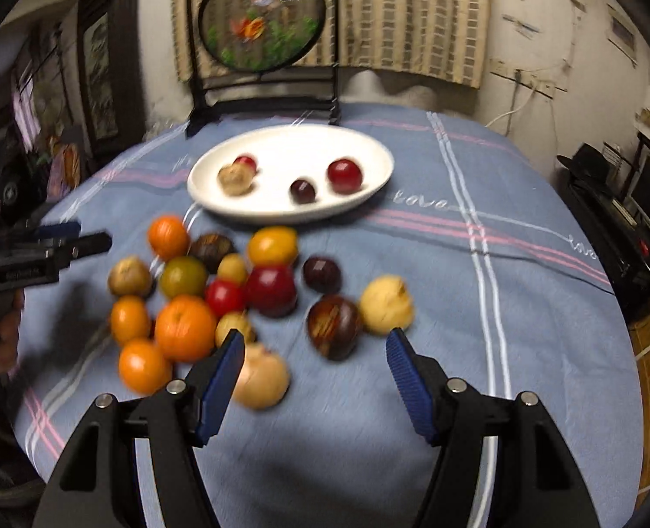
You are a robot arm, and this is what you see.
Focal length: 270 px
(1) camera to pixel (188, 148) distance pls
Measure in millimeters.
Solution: The camera is 443mm from pixel (188, 148).
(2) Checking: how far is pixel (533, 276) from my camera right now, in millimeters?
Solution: Approximately 203mm.
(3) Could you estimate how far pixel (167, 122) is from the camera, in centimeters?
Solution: I'd say 125cm.
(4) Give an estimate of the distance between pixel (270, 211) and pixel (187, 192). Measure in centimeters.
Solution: Just about 15cm.
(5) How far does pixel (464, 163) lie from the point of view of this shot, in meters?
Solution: 0.37m, roughly.
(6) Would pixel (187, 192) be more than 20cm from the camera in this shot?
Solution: yes
